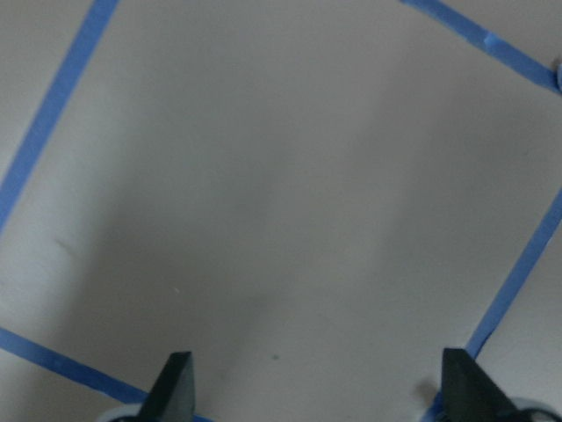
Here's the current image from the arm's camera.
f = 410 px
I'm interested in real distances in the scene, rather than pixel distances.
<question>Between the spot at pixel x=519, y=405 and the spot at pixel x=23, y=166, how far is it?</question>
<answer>287 millimeters</answer>
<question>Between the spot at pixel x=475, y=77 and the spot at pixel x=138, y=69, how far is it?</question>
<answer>164 millimeters</answer>
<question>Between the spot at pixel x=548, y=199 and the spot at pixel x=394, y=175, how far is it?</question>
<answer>85 millimeters</answer>
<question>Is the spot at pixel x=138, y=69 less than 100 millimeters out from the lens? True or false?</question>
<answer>false</answer>
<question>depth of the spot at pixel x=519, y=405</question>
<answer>226 millimeters</answer>
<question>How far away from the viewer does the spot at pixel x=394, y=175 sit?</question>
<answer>205 millimeters</answer>
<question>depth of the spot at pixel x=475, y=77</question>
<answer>203 millimeters</answer>
